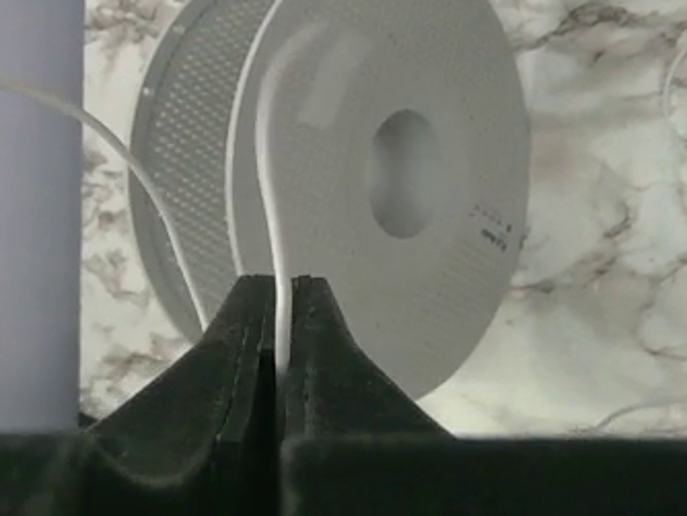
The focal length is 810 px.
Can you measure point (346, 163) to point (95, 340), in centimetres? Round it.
Estimated: 47 cm.
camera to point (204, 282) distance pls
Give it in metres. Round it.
It's about 0.34 m away.
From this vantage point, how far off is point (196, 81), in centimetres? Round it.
Point (196, 81) sits about 33 cm away.
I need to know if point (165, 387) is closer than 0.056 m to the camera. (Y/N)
N.
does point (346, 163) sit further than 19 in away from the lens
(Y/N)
N.
